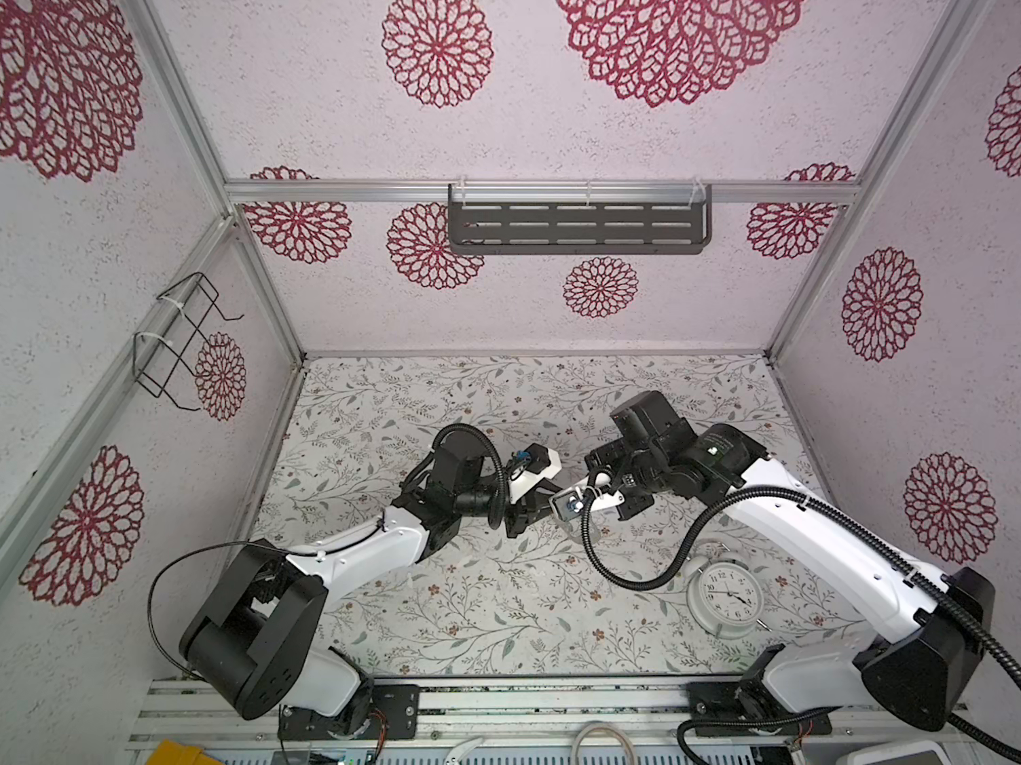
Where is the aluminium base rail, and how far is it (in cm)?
(466, 713), 77.0 cm
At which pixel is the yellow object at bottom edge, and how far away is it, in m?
(169, 751), 0.715 m
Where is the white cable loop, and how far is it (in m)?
(577, 739), 0.720 m
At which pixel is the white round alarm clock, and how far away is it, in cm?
(725, 599), 82.6 cm
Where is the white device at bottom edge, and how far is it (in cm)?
(921, 752), 68.7 cm
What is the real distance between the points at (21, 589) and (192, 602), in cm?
31.3
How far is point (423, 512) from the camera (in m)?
0.65
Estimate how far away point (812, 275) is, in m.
1.09
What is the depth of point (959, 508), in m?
0.78
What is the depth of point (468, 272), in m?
1.11
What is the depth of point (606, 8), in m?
0.74
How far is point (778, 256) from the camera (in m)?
1.08
